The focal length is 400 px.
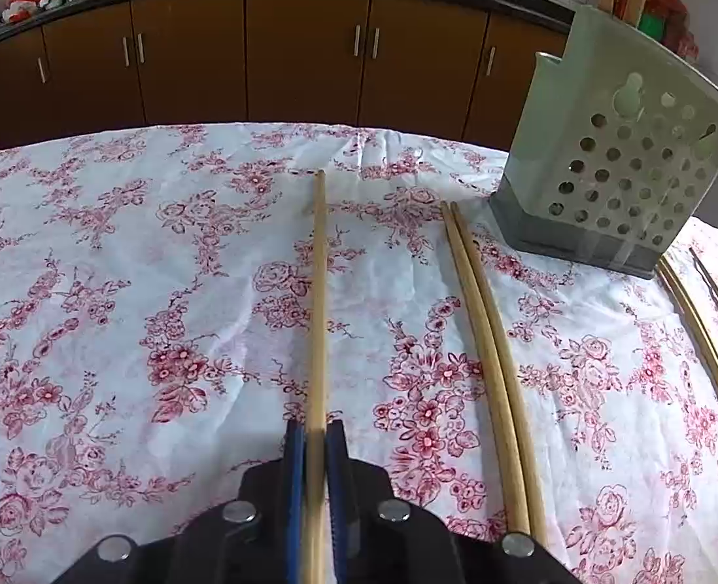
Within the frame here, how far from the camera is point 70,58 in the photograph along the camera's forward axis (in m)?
0.97

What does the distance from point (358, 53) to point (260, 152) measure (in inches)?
43.45

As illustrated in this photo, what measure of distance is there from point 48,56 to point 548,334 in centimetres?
166.6

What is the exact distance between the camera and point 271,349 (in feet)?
0.49

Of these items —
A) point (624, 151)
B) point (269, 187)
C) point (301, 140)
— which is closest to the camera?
point (624, 151)

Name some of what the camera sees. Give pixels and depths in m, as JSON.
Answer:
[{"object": "green perforated utensil holder", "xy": [622, 171], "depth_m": 0.181}, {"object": "flowered tablecloth", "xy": [53, 335], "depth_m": 0.137}, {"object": "cabinets", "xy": [184, 60], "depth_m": 1.083}, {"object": "chopstick", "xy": [318, 302], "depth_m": 0.167}]

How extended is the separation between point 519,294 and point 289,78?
1.25m

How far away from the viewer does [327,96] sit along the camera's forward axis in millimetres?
1238

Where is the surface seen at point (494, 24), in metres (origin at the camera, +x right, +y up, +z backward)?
(0.464, 0.881, -1.053)

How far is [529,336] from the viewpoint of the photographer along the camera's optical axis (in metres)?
0.17

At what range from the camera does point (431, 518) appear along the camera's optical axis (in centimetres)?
7.1

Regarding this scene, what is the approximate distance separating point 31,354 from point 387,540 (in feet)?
0.53

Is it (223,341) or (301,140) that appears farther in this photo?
(301,140)

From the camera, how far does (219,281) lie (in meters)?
0.17

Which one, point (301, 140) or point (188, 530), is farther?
point (301, 140)

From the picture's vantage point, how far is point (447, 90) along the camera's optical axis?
1.23 m

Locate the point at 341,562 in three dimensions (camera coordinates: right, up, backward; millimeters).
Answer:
(-2, -53, -66)

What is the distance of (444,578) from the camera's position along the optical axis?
0.05 meters
